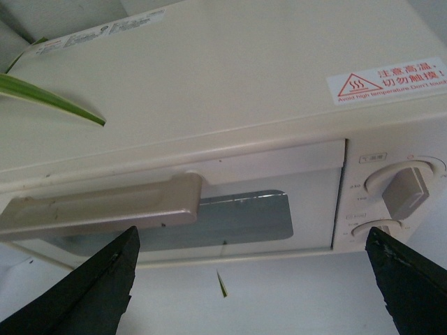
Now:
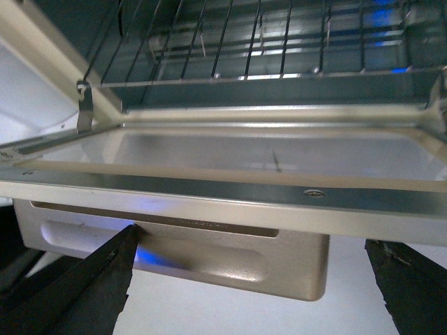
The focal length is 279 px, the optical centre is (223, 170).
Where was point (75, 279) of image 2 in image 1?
on the gripper
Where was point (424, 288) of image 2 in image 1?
on the gripper
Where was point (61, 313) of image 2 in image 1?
on the gripper
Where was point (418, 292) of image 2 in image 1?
on the gripper
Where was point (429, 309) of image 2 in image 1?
on the gripper
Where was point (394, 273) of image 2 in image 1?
on the gripper
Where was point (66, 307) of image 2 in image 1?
on the gripper
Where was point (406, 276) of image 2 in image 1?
on the gripper
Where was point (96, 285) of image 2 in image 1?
on the gripper
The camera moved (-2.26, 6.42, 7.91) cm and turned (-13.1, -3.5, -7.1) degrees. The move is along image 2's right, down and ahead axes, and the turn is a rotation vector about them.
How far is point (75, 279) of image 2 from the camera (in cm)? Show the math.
Match in image 1: it moves with the camera, so can't triangulate
Estimated depth ≈ 7.1 cm
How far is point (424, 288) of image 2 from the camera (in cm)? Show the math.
Match in image 1: it moves with the camera, so can't triangulate
Estimated depth ≈ 7.3 cm
